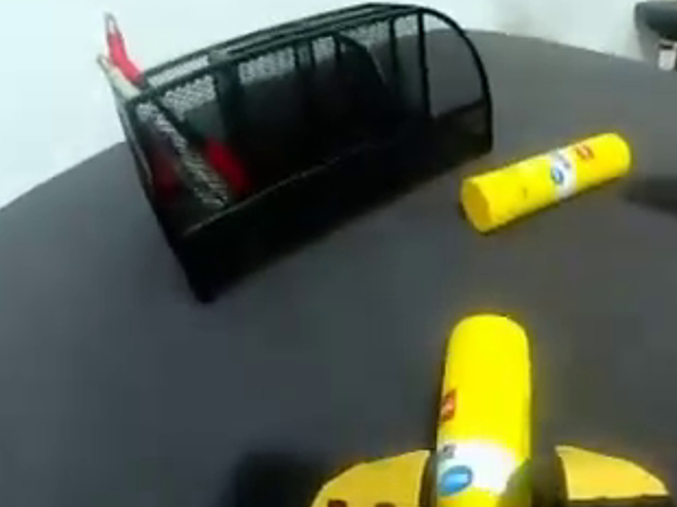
Is the surface at (180,466) more than 30 cm from where the picture was taken?
1: No
2: Yes
=> 1
how far between the surface at (335,274) and the surface at (269,293)
1: 4 cm
2: 2 cm
=> 1
what depth is the surface at (606,484) at
1: 3 cm
2: 12 cm
3: 5 cm
4: 8 cm
=> 4
Let me know the depth of the surface at (645,228).
1: 138 cm
2: 40 cm
3: 74 cm
4: 21 cm
=> 4
At what distance from the camera does the surface at (573,42) appear?
1: 181 cm
2: 377 cm
3: 87 cm
=> 3
